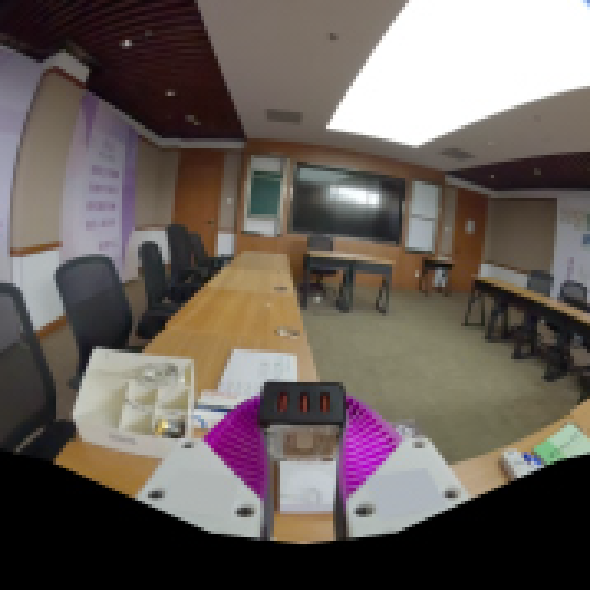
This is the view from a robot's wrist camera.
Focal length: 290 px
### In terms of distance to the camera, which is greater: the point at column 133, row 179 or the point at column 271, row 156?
the point at column 271, row 156

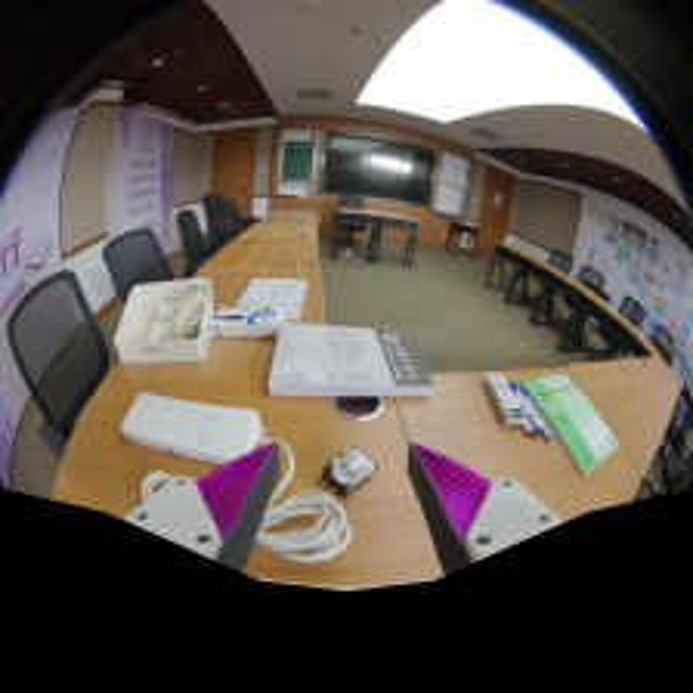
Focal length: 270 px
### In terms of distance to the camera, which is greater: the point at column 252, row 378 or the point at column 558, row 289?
the point at column 558, row 289

